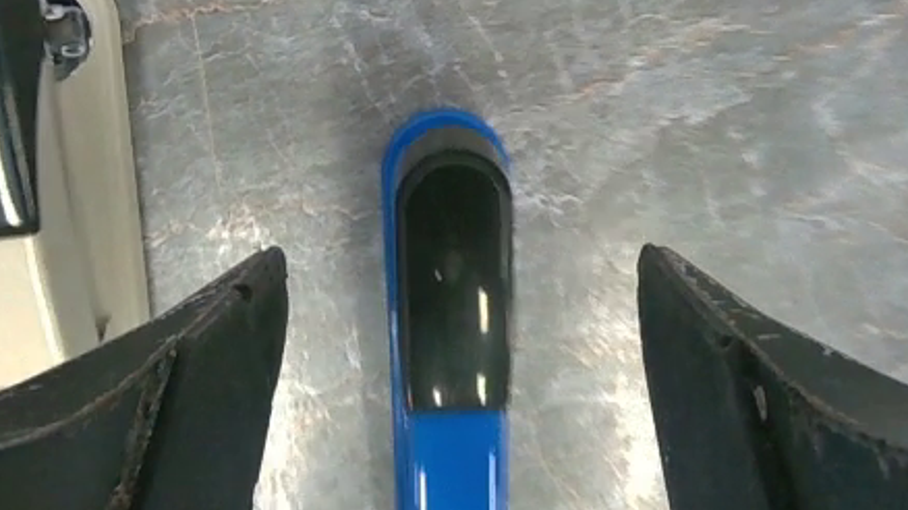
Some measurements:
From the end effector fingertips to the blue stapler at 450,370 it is 0.049 meters.
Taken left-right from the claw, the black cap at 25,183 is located 0.099 meters left.
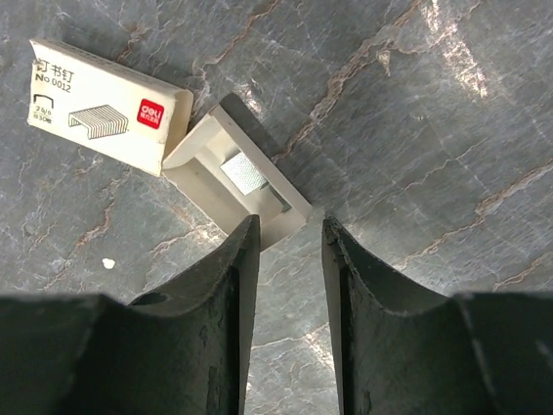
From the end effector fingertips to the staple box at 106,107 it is 0.078 meters.
